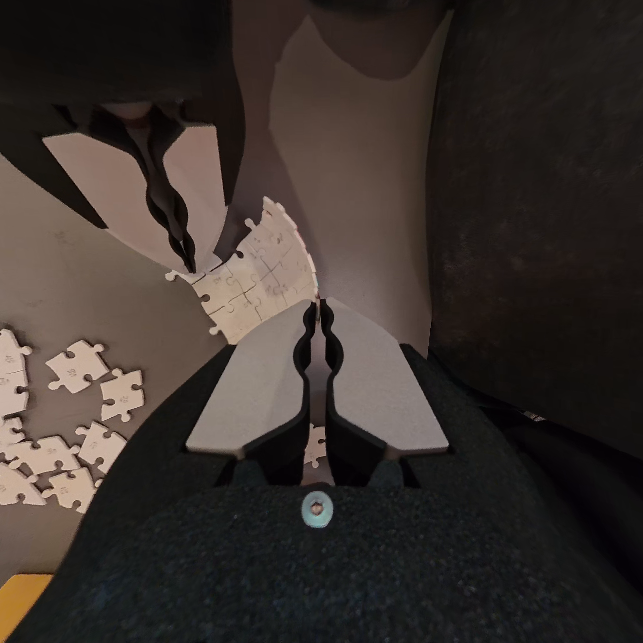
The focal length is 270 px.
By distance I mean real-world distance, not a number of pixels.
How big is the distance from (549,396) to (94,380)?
32.2cm

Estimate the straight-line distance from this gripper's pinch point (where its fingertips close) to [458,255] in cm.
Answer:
12.5

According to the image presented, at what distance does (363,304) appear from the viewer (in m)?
0.23

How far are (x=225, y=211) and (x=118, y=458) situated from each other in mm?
133

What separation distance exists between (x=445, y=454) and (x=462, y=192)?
0.625 feet

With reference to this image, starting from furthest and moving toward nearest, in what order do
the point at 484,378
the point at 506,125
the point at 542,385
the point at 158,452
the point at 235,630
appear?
1. the point at 484,378
2. the point at 542,385
3. the point at 506,125
4. the point at 158,452
5. the point at 235,630

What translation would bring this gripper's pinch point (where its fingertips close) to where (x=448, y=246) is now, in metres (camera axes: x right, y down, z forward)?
(0.099, -0.048, 0.063)

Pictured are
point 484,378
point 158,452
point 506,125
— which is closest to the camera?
point 158,452

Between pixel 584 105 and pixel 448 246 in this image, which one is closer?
pixel 584 105

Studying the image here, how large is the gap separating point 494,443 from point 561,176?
16.2 cm

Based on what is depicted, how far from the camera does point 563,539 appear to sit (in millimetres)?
172

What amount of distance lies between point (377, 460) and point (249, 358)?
0.160 ft

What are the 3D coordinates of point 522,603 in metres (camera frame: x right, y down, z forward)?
(0.029, 0.041, 0.039)

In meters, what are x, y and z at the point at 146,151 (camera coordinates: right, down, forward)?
(-0.114, -0.111, 0.176)

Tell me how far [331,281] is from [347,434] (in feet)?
0.53

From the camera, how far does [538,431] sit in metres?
0.22

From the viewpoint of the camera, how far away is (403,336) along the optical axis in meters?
0.24

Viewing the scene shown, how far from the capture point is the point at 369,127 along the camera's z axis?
0.20m

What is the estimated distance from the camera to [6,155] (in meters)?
0.10

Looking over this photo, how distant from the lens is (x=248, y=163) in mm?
189

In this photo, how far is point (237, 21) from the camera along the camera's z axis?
0.568 ft

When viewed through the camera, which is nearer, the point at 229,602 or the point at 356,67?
the point at 229,602

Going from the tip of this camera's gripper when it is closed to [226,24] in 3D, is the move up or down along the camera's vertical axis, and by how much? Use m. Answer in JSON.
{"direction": "up", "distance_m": 0.039}

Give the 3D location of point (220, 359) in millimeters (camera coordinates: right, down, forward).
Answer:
(-33, 13, 88)

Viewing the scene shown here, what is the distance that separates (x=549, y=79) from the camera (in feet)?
0.48

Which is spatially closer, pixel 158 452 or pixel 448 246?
pixel 158 452

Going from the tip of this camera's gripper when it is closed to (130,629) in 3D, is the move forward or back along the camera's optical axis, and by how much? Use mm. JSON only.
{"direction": "back", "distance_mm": 106}
